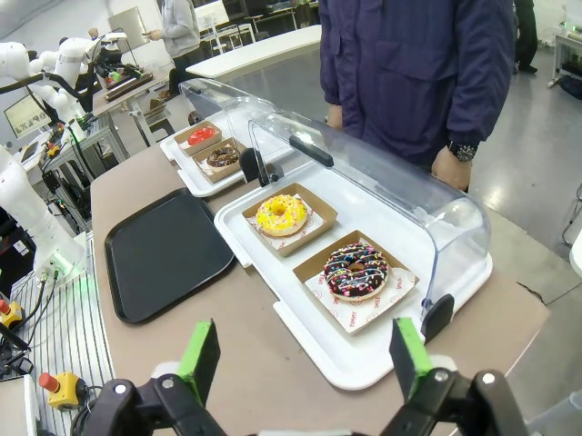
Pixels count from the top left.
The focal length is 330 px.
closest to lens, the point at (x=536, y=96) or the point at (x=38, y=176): The point at (x=38, y=176).
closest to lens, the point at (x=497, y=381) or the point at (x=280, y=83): The point at (x=497, y=381).
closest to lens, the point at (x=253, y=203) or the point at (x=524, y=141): The point at (x=253, y=203).
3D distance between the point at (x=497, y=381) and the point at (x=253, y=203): 0.61 m.
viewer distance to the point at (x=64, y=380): 0.54 m.
